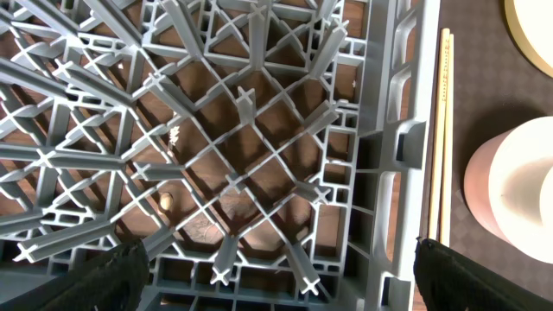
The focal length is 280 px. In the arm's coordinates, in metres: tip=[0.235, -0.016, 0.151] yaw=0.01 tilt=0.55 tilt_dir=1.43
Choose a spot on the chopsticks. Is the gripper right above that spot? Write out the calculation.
Chopsticks: at (443, 130)
Going straight down, the gripper lands at: (261, 209)
Offset right in the image: about 0.170 m
Offset up in the image: about 0.075 m
Image right, in the arm's axes = (cos(yaw), sin(yaw)) = (cos(0.01), sin(0.01)) = (1.000, 0.010)
Image up, in the arm's axes = (-sin(yaw), cos(yaw)) = (-0.010, 1.000)
Move = offset right * image right + offset up * image up = 0.170 * (1.000, 0.010) + 0.075 * (-0.010, 1.000) = (0.169, 0.077) m
New position = tip + move = (0.235, -0.016) + (0.169, 0.077) = (0.404, 0.061) m
Length of the move = sqrt(0.169^2 + 0.077^2) = 0.186 m
Lined up (within 0.02 m)? 0.186 >= 0.02, so no
